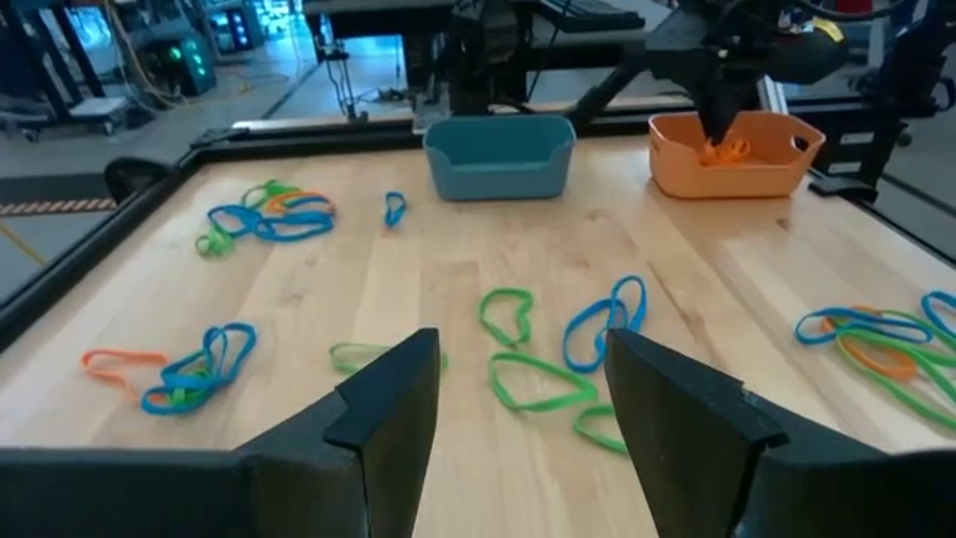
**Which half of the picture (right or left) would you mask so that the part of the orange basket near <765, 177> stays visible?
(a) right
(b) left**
(b) left

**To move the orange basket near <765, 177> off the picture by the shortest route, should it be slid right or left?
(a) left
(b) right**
(b) right

